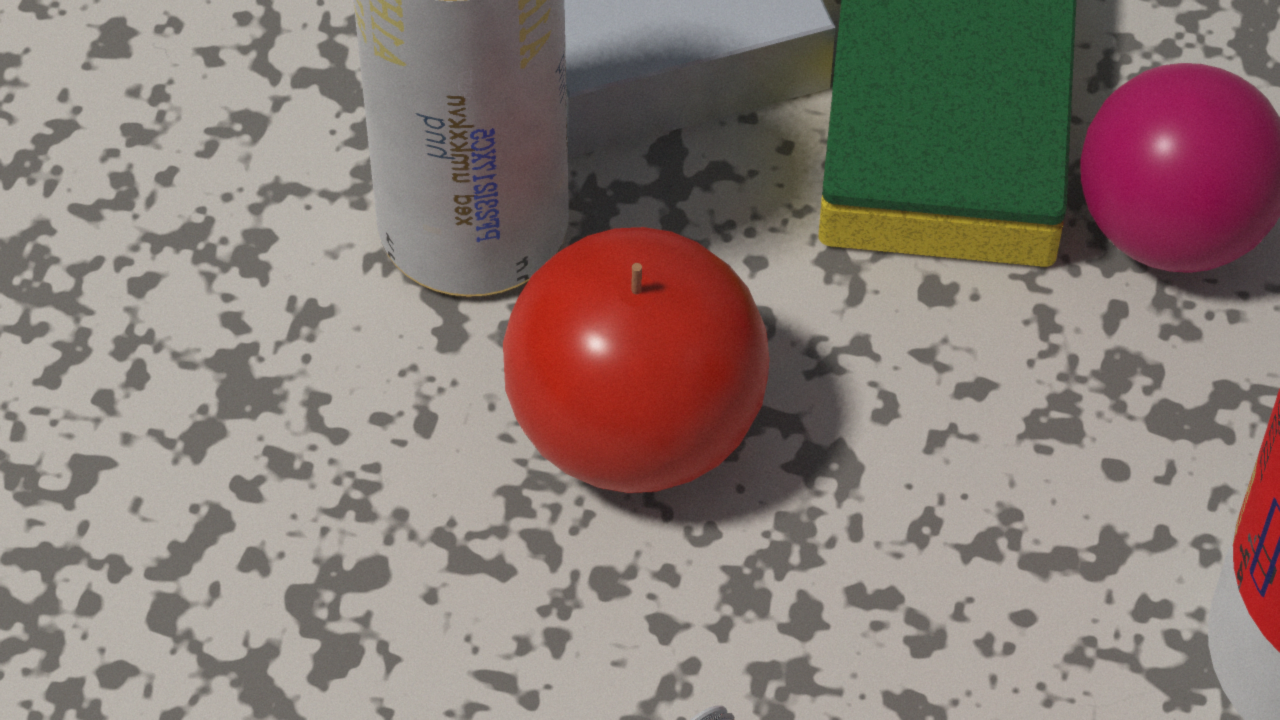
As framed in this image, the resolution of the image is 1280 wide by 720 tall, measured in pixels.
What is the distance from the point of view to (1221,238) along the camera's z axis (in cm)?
84.7

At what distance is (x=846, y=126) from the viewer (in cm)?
87.6

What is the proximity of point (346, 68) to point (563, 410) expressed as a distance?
0.547 ft

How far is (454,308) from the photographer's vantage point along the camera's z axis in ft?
2.867

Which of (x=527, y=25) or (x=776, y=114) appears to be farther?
(x=776, y=114)

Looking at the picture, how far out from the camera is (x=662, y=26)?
2.926ft

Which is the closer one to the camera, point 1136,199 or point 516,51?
point 516,51

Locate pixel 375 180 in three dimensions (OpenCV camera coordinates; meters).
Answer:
(-0.071, -0.048, 0.855)

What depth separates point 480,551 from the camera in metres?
0.832

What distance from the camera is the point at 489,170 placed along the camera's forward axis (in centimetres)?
82.5

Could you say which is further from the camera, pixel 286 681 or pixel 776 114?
pixel 776 114

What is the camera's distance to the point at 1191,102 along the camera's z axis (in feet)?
2.766

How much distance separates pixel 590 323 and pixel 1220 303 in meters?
0.189

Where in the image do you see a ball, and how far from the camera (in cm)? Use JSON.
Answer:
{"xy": [1184, 167], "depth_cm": 83.9}

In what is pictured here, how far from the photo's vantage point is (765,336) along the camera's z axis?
0.823 metres

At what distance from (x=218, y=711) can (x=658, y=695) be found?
11.1 centimetres

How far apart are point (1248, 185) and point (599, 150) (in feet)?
0.601

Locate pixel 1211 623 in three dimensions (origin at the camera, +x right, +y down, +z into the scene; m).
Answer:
(0.146, 0.067, 0.815)
